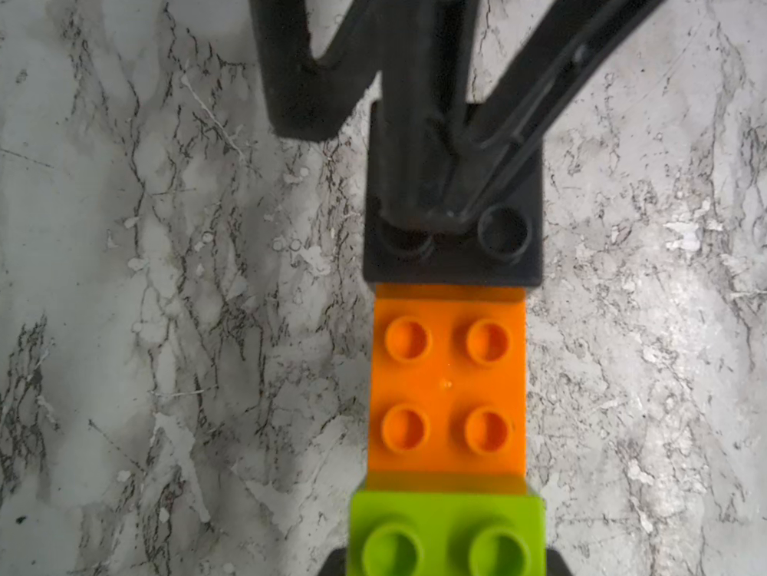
Depth reading at the lime square brick at <446, 555>? I need it in cm. No need to be exact. Answer in a sentence.
Along the camera's viewing axis, the lime square brick at <446, 555> is 8 cm out.
Estimate the gripper-frame move that brings the fingertips to the orange brick at <446, 405>. I need it in cm. No need to be exact. Answer in a sentence.
Measured from the fingertips in the gripper frame, the orange brick at <446, 405> lies 0 cm to the right, 3 cm up and 1 cm forward.
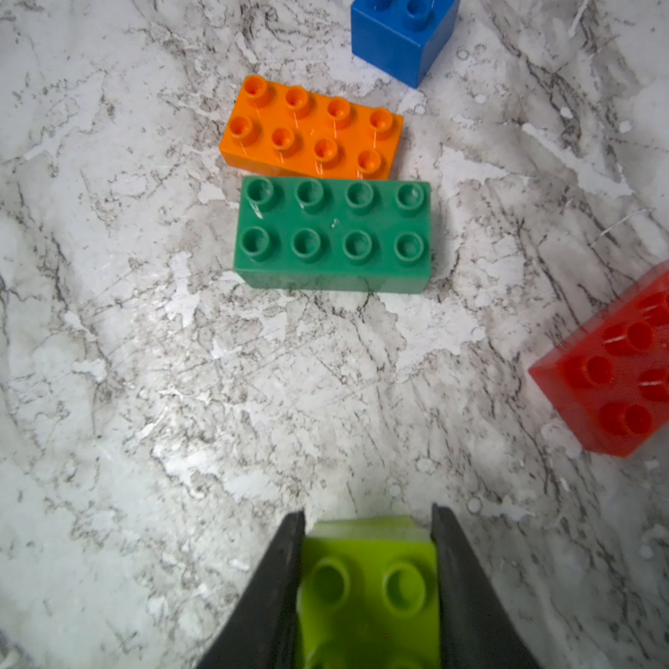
Depth reading at the lime brick at <369, 563>? I need it in cm. No need to be exact. Answer in a sentence.
Along the camera's viewing axis, the lime brick at <369, 563> is 8 cm out.
Estimate the gripper-frame move that brings the fingertips to the blue brick at <402, 31>. I need it in cm. No need to be exact. Answer in a sentence.
Measured from the fingertips in the gripper frame, the blue brick at <402, 31> lies 1 cm to the right, 12 cm up and 10 cm forward.
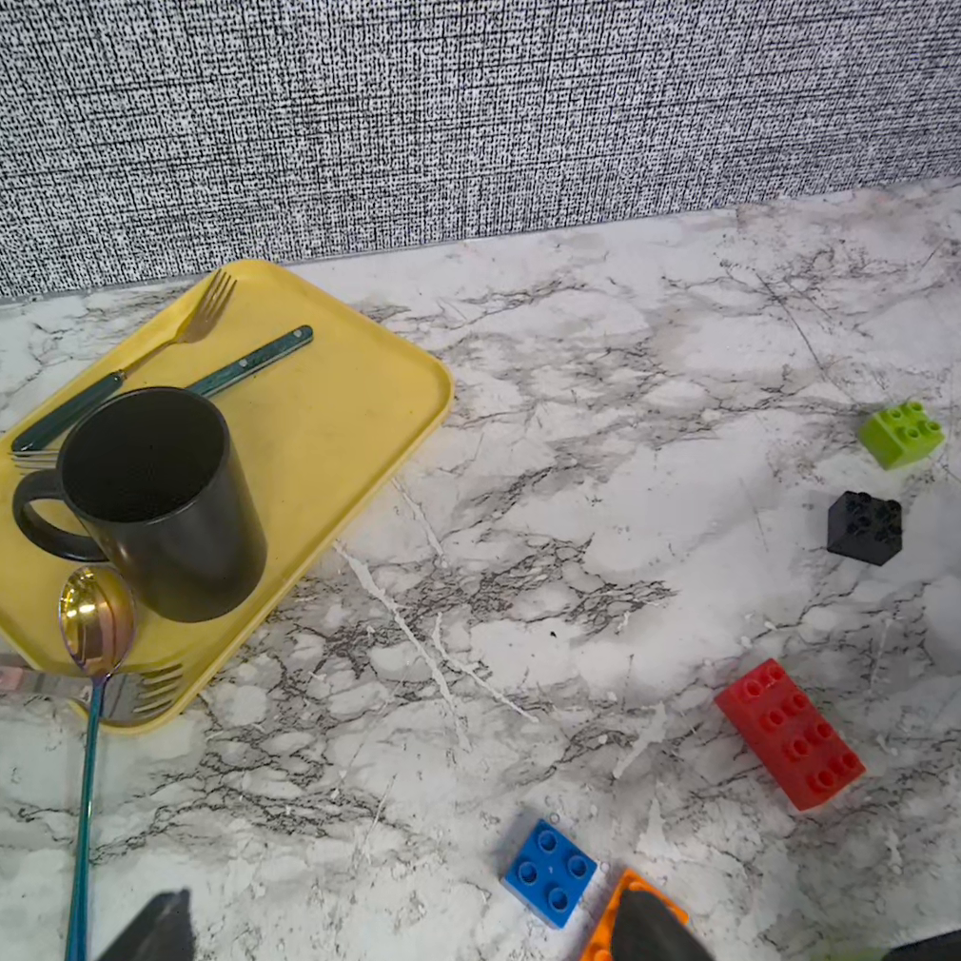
Depth reading at the black mug at <146, 474>? I need it in cm. No need to be exact. Answer in a sentence.
Along the camera's viewing axis, the black mug at <146, 474> is 35 cm out.
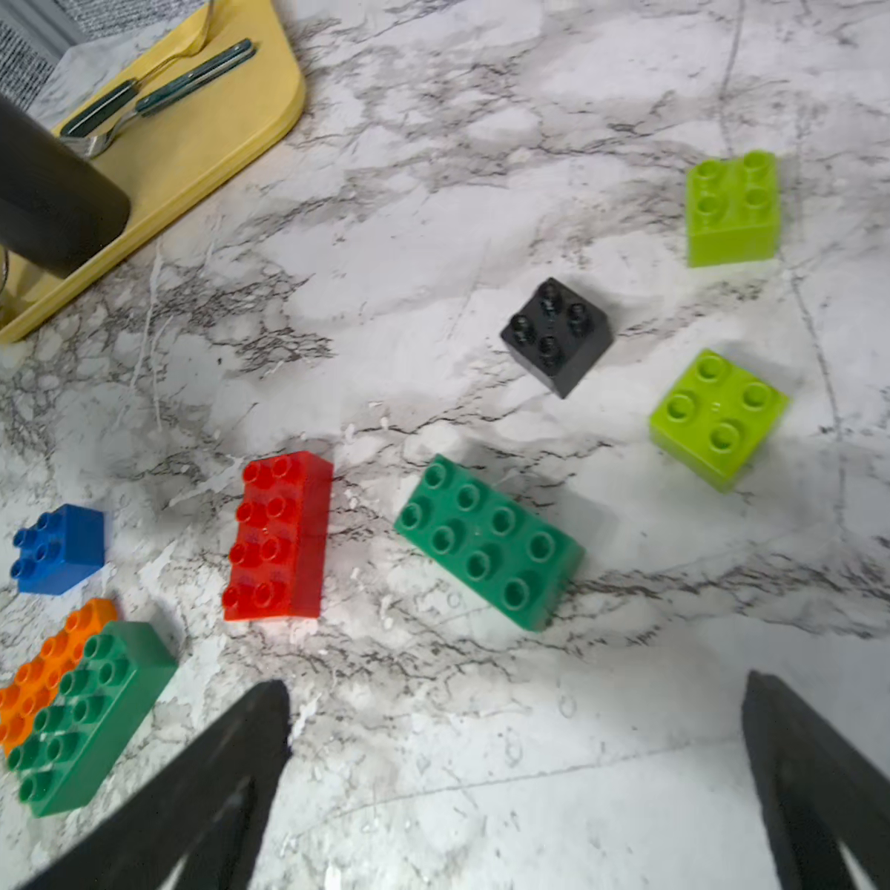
Depth reading at the blue brick at <63, 545>? I need it in cm. No need to be exact. Answer in a sentence.
Along the camera's viewing axis, the blue brick at <63, 545> is 25 cm out.
